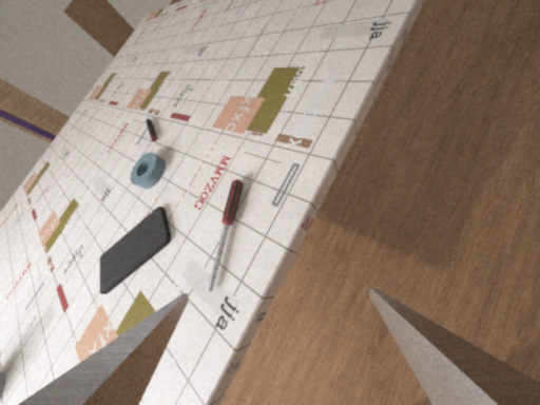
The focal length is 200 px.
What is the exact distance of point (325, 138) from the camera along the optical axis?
0.227m

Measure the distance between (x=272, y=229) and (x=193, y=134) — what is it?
0.242 m

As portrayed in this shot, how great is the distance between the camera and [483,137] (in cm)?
84.0

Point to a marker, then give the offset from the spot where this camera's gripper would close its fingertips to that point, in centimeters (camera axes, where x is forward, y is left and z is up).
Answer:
(151, 130), offset (28.9, 24.4, 19.7)

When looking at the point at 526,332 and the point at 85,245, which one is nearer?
the point at 85,245

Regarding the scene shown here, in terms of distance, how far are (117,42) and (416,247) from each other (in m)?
2.771

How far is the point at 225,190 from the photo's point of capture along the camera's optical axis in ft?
0.875

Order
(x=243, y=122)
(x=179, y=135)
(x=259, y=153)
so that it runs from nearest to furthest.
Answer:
(x=259, y=153) → (x=243, y=122) → (x=179, y=135)

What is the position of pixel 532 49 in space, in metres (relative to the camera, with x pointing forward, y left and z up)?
(0.880, -1.160, 0.679)

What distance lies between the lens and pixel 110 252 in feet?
1.035

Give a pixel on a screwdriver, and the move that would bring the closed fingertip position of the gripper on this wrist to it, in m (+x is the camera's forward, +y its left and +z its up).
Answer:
[228, 223], offset (0.118, 0.053, 0.028)

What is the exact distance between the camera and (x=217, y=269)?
0.716 ft

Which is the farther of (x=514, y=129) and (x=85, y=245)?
(x=514, y=129)

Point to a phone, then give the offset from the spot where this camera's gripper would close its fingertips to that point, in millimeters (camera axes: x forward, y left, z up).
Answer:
(134,250), offset (180, 203, -19)

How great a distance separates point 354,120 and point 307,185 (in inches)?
3.55

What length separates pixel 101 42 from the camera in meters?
1.744

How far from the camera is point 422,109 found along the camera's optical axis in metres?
0.995

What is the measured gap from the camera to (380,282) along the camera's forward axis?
81.6 cm

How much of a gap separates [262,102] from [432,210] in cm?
88.6

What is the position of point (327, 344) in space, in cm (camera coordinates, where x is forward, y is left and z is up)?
(81.7, -23.6, -58.3)
